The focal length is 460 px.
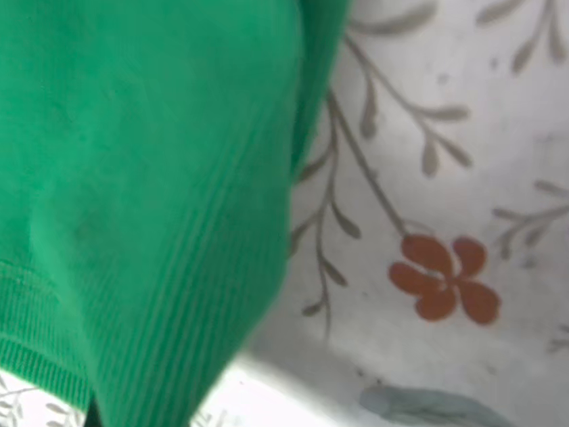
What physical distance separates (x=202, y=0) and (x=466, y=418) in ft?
0.309

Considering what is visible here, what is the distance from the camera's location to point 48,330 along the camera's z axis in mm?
108

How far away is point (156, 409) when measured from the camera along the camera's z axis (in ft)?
0.254

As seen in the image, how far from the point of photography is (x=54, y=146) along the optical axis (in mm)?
93

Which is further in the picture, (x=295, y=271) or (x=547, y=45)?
(x=295, y=271)

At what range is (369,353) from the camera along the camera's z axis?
11.3cm

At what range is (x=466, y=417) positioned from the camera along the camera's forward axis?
0.113m

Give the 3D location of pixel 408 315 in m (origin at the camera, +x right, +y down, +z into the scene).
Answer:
(0.023, 0.018, 0.108)

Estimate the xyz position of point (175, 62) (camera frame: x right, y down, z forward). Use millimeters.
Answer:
(-21, -28, 86)

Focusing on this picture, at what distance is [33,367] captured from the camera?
0.385 feet

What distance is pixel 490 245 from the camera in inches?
3.93

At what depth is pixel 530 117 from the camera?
9.1 cm

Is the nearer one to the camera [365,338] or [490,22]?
[490,22]

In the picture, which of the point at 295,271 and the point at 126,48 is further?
the point at 295,271

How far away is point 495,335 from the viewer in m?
0.106

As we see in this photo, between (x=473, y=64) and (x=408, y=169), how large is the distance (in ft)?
0.066

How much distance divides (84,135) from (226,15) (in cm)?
3.8

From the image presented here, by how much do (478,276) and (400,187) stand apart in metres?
0.020

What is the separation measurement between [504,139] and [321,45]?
0.112 ft

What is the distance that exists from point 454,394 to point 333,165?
0.161ft

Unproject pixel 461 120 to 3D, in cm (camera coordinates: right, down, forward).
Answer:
(2.9, -1.6, 9.3)
